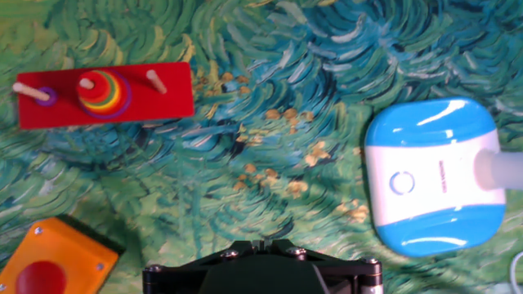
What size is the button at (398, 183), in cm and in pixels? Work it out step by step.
Actual span ≈ 2.6 cm
Endpoints: (390, 183), (413, 183)
Span in pixels = 413 − 390 = 23 px
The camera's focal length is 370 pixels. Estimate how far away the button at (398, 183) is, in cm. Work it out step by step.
Depth = focal length × actual span ÷ span in pixels = 370 × 2.6 ÷ 23 = 41.8 cm
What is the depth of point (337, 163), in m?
0.434
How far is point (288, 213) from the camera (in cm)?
42.7
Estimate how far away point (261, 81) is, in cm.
42.8
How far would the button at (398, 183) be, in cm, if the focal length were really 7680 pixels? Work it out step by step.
Depth = focal length × actual span ÷ span in pixels = 7680 × 2.6 ÷ 23 = 868.2 cm
